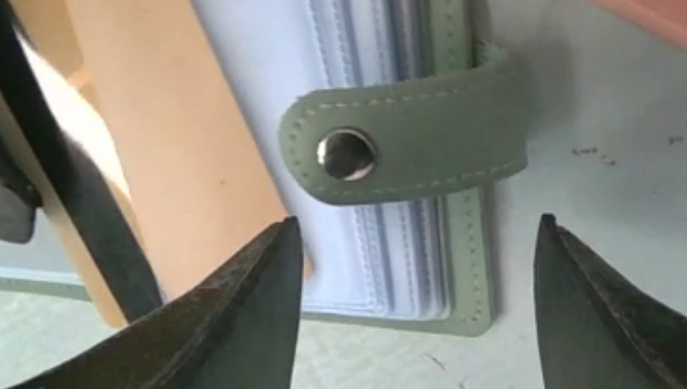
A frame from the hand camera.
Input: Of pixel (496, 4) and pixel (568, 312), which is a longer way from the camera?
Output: pixel (496, 4)
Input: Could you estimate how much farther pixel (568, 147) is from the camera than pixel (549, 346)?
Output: 2.3 centimeters
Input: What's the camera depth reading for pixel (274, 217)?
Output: 17.2 centimeters
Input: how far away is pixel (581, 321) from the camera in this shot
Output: 10.3 centimeters
